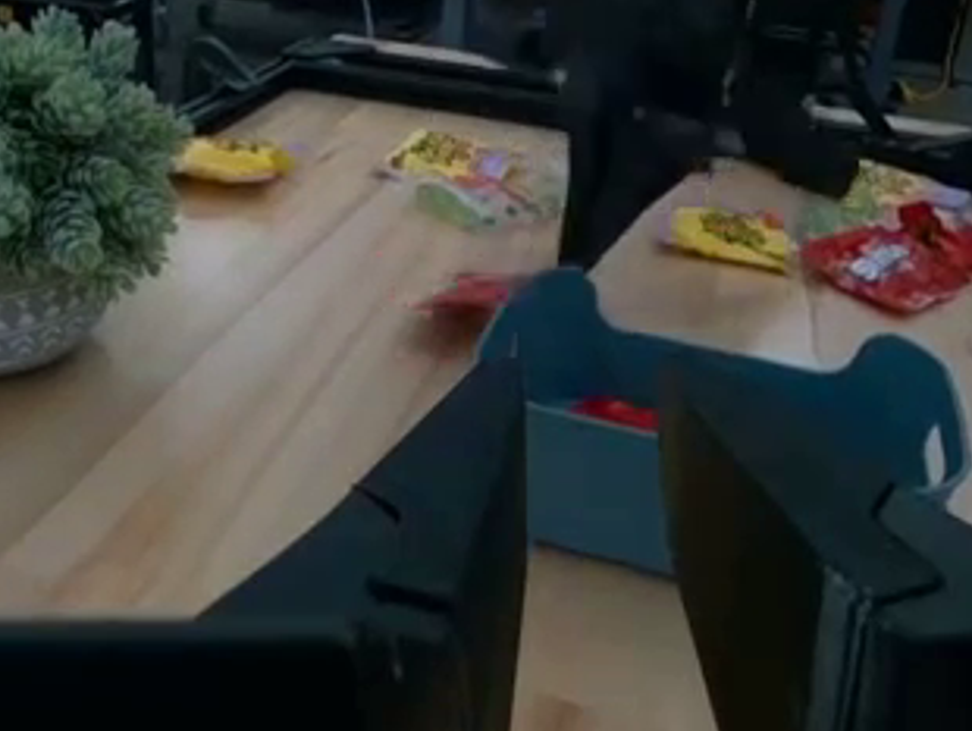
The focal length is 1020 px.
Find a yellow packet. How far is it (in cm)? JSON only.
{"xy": [738, 236], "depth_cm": 58.2}
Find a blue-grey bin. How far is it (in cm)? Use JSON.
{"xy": [882, 403], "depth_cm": 37.8}
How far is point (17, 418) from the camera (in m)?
0.374
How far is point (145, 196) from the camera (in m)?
0.374
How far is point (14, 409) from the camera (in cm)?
38.0
